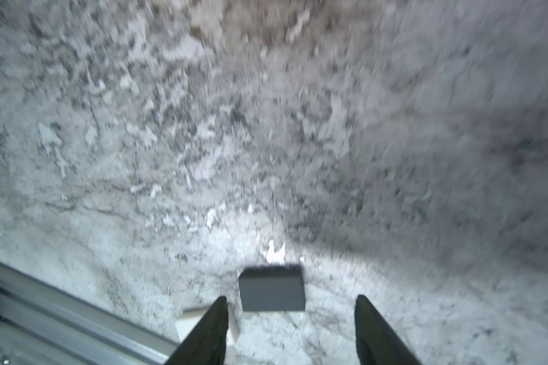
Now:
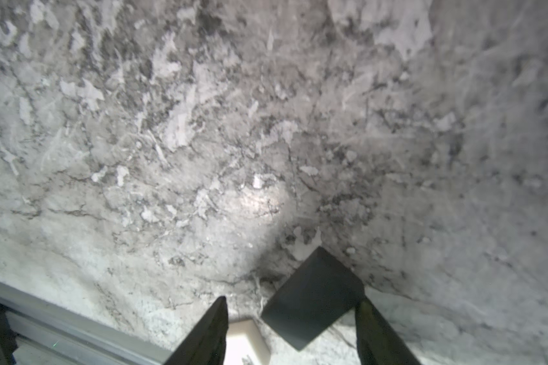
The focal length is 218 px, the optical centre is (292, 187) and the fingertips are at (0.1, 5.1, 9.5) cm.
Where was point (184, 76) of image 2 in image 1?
[216, 139]
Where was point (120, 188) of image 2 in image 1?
[151, 199]
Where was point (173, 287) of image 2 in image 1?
[173, 277]
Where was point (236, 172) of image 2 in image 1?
[237, 200]
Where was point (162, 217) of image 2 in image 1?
[178, 223]
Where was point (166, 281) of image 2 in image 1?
[168, 272]
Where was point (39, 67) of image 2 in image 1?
[113, 111]
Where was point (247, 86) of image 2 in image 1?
[253, 153]
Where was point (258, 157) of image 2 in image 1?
[253, 194]
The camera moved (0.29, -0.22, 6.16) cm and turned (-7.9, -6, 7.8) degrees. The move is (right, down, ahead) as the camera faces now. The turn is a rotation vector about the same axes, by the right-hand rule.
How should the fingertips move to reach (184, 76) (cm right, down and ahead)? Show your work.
Same point in image 1: (216, 139)
Lens distortion: small
Without the rotation = (216, 139) rotated by (7.9, 6, -7.8) degrees = (231, 118)
Disparity in x = 231 - 184 = 47 px
Pixels from centre = 231 - 292 = -61 px
Depth = (focal length × move right - pixels from centre × move ahead) / disparity = (218 × 0.29 - (-61) × 6.16) / 47 = (63.22 - (-375.76)) / 47 = 438.98 / 47 = 9.3 cm
Right of the camera ≈ -4.6 cm
Down from the camera ≈ -4.4 cm
Offset = (right, down, depth) - fingertips = (-4.6, -4.4, 9.3) - (0.1, 5.1, 9.5) = (-4.7, -9.5, -0.2) cm
Between the fingers? no
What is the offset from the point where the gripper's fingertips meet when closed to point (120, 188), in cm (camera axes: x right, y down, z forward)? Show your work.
Same point in image 1: (151, 199)
Lens distortion: small
Without the rotation = (151, 199) rotated by (7.9, 6, -7.8) degrees = (183, 186)
Disparity in x = 183 - 120 = 63 px
Pixels from centre = 183 - 292 = -109 px
Depth = (focal length × move right - pixels from centre × move ahead) / disparity = (218 × 0.29 - (-109) × 6.16) / 63 = (63.22 - (-671.44)) / 63 = 734.66 / 63 = 11.7 cm
Right of the camera = (x - centre x) × depth / focal length = (120 - 292) × 11.7 / 218 = -9.2 cm
Down from the camera = (y - centre y) × depth / focal length = (188 - 187) × 11.7 / 218 = 0.1 cm
Offset = (right, down, depth) - fingertips = (-9.2, 0.1, 11.7) - (0.1, 5.1, 9.5) = (-9.3, -5.0, 2.2) cm
Between the fingers? no
